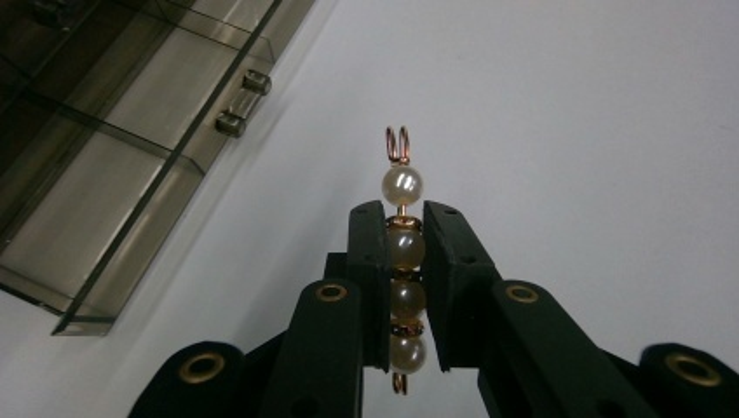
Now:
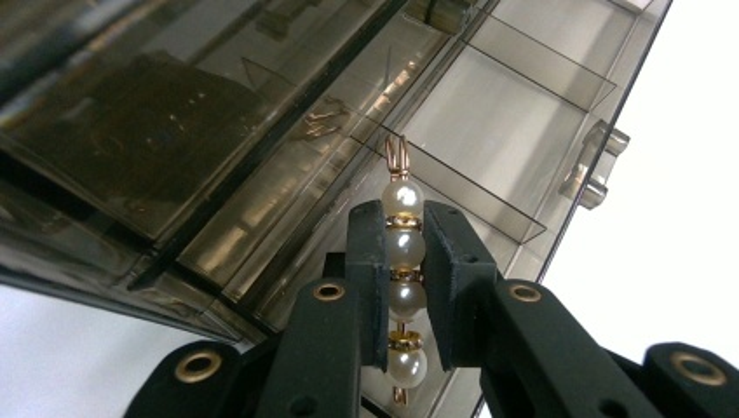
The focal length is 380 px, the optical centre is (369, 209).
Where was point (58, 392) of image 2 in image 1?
out of view
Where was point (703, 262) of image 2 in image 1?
[357, 163]
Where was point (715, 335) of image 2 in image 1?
hidden
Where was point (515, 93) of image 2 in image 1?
[215, 57]
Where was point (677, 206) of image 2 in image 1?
[344, 124]
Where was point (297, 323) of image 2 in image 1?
on the gripper
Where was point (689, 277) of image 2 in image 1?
[344, 177]
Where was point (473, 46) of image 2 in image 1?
[182, 24]
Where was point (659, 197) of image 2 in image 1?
[330, 120]
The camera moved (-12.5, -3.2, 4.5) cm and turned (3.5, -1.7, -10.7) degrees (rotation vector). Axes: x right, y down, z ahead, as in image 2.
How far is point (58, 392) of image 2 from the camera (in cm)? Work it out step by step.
Same point in image 1: out of view, so can't triangulate
Depth ≈ 11.6 cm
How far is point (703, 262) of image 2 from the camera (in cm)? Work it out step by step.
Same point in image 1: (357, 163)
Lens distortion: small
Without the rotation = (357, 163) rotated by (-3.5, 1.7, 10.7) degrees = (375, 186)
Parallax in x = 375 − 703 = -328 px
Pixels from centre = 375 − 369 = 6 px
Depth = (focal length × move right − pixels from centre × move ahead) ÷ parallax = (380 × (-12.5) − 6 × 4.5) ÷ (-328) = (-4750 − 27) ÷ (-328) = -4777 ÷ (-328) = 14.6 cm
